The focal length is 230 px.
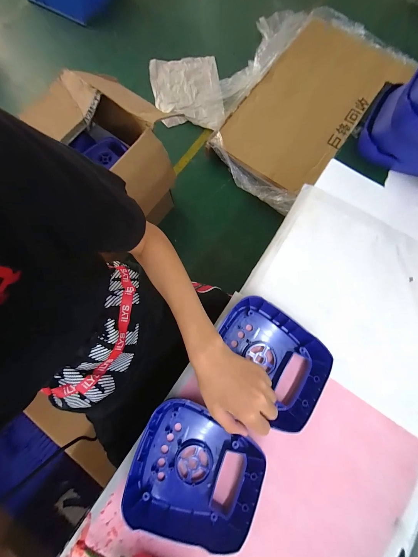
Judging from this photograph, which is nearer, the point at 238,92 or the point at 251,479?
the point at 251,479

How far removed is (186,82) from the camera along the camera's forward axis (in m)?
1.46

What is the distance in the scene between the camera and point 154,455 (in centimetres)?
34.5

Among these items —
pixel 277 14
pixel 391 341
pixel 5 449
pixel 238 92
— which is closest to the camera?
pixel 391 341

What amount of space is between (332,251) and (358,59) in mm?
1930

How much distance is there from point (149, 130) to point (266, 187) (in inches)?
24.84

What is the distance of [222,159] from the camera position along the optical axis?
47.73 inches

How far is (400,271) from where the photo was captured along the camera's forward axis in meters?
0.43

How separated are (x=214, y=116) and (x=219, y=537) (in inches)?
67.73

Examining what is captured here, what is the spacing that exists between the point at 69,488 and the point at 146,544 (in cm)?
78.4

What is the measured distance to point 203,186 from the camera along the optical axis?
1.34 meters

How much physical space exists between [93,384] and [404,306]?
0.60 meters

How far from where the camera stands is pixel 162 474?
0.34m

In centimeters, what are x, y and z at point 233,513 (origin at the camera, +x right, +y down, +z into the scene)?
(3.4, 32.8, 31.7)

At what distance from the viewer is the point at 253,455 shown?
0.33 metres

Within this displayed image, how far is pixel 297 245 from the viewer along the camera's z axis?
429 millimetres

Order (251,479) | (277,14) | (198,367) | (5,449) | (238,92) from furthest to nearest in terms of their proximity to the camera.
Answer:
(277,14) → (238,92) → (5,449) → (251,479) → (198,367)

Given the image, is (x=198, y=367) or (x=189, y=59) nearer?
(x=198, y=367)

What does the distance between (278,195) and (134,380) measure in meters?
1.04

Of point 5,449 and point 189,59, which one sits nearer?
point 5,449

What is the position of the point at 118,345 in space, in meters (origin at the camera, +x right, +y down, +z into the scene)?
(-0.184, 0.136, 0.463)

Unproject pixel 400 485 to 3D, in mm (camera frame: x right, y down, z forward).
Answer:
(297, 322, 354)

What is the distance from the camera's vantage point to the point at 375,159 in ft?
1.51
